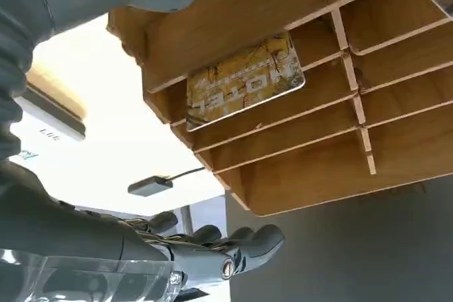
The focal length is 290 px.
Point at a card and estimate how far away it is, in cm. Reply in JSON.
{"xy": [242, 81], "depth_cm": 12.7}
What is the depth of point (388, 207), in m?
0.28
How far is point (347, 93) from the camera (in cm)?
15.6
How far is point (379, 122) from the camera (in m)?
0.17
